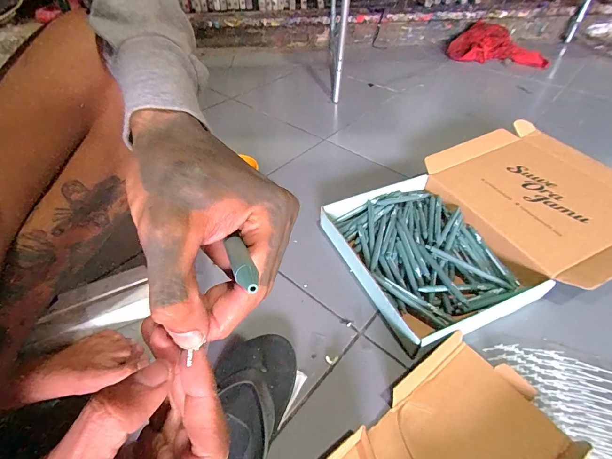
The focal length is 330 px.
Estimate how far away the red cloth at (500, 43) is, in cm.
123.5
